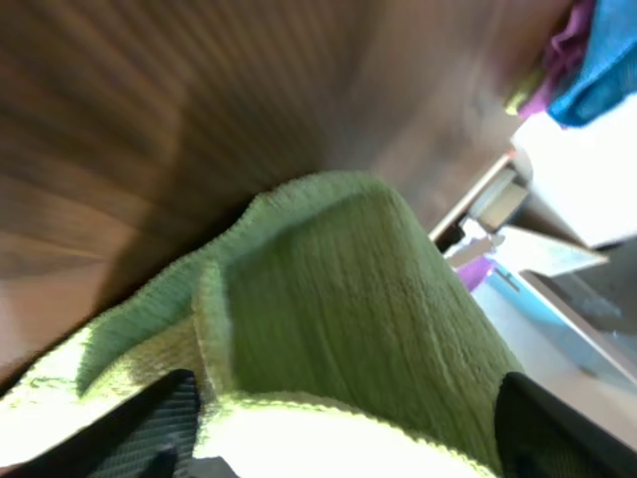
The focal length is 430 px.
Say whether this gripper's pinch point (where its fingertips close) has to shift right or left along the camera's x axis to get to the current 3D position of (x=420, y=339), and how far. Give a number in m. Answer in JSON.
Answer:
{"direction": "right", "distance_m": 0.027}

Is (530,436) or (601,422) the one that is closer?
(530,436)

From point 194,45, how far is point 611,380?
317.1cm

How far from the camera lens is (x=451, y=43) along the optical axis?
0.208 meters

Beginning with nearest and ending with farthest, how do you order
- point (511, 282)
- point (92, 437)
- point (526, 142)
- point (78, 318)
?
1. point (92, 437)
2. point (78, 318)
3. point (526, 142)
4. point (511, 282)

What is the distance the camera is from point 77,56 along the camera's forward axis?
78 millimetres

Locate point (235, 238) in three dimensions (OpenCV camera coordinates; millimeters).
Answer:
(-31, 0, 164)

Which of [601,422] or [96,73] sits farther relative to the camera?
[601,422]

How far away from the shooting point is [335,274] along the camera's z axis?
156 millimetres

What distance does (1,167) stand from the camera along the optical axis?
0.084m

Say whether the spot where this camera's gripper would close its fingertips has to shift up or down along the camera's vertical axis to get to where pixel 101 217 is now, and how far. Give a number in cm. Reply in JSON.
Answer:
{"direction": "up", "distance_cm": 4.0}

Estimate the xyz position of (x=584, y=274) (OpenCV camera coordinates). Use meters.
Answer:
(1.028, 0.136, 1.597)

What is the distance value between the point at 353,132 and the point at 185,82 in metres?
0.109

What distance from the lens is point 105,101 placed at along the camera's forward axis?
9.0 centimetres

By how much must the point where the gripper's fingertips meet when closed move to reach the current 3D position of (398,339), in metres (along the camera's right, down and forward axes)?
(0.021, -0.003, 0.038)

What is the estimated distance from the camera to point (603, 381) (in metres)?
2.653

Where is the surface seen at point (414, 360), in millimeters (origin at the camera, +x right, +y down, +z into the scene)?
(29, 36, 127)

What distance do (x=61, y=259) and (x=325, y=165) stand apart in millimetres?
120

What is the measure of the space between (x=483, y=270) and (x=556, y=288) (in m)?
0.503

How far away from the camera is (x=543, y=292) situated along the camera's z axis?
6.619ft

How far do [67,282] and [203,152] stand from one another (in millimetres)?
53

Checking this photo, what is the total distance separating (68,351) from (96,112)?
0.089m

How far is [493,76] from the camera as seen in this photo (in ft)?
1.044

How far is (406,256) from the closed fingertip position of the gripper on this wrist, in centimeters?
7.0

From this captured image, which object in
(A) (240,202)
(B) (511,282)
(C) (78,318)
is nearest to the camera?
(C) (78,318)

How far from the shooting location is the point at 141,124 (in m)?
0.101

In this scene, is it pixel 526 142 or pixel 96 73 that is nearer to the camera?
pixel 96 73
